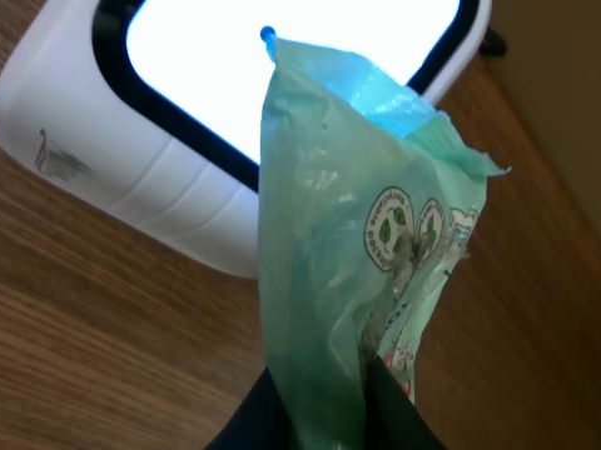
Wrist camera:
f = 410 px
estimated depth of the spot at pixel (303, 311)	6.4 cm
depth reading for the spot at pixel (531, 101)	26.4 cm
the spot at pixel (242, 110)/the spot at pixel (1, 403) farther from lens	the spot at pixel (1, 403)
depth of the spot at pixel (560, 179)	29.8 cm
deeper of the spot at pixel (160, 354) and the spot at pixel (460, 393)	the spot at pixel (460, 393)
straight-line distance the spot at pixel (531, 101) to the spot at pixel (303, 311)	27.2 cm
